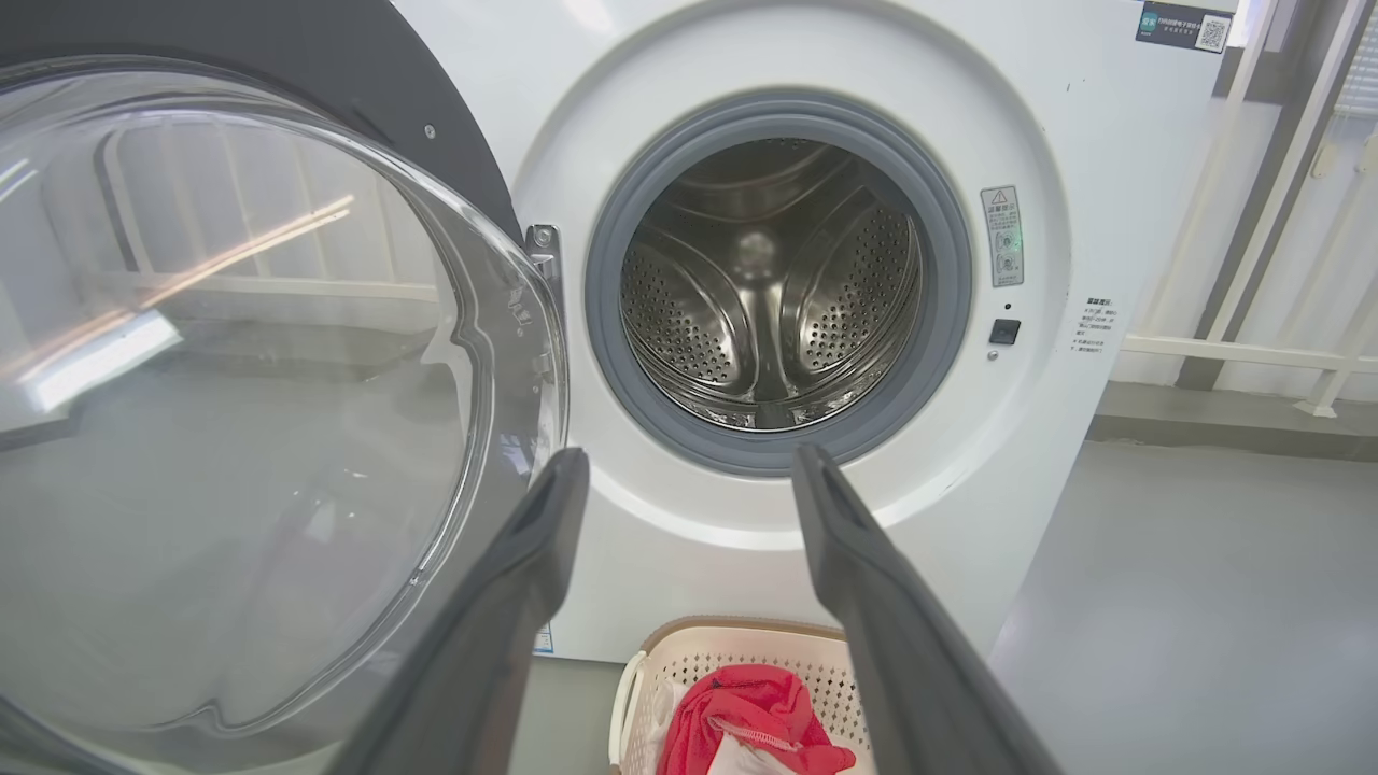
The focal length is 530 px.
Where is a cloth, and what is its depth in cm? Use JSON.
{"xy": [744, 703], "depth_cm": 42.2}
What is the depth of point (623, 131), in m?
0.400
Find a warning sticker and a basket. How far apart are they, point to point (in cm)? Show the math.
Warning sticker: pixel (997, 197), depth ≈ 40.2 cm
Basket: pixel (701, 644), depth ≈ 54.8 cm
Offset across the image ≈ 47.5 cm
Depth offset = 54.8 - 40.2 = 14.6 cm
Total distance = sqrt(offset across the image^2 + depth offset^2) = sqrt(47.5^2 + 14.6^2) = 49.7 cm
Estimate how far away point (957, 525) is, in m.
0.506
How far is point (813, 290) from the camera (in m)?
0.770
